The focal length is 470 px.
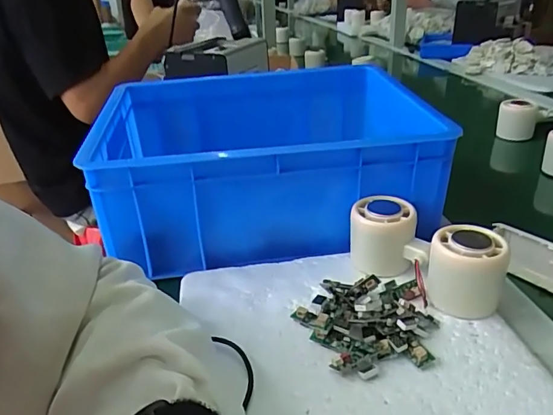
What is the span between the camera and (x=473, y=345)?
0.337 meters

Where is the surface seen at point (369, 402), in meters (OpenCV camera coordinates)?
(0.059, 0.123, 0.301)

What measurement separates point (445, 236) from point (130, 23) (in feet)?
6.200

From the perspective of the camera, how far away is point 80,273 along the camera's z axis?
0.293m

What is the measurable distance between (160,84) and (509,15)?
1063 millimetres

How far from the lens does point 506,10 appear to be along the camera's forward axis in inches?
49.15

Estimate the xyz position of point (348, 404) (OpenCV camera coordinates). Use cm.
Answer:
(4.5, 12.4, 30.0)

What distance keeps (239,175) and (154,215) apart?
8.8cm

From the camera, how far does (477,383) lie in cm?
30.9

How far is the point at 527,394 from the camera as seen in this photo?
29.7 cm

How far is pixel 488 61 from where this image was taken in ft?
3.775

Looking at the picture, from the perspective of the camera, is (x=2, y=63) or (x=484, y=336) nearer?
(x=484, y=336)

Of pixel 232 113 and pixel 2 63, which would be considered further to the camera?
pixel 2 63

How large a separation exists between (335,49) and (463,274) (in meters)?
2.080

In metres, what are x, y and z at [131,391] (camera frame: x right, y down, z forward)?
(-0.073, 0.093, 0.241)

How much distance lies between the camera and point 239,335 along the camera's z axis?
0.358m

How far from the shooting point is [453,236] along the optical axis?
0.362 meters

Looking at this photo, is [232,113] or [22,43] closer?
[232,113]

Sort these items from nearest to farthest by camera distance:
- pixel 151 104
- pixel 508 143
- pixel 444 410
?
pixel 444 410, pixel 151 104, pixel 508 143

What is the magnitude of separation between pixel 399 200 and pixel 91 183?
266 millimetres

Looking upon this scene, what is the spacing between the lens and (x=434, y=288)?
373mm

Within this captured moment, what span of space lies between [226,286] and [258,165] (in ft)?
0.362

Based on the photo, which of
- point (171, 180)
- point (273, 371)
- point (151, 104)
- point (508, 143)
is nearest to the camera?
point (273, 371)
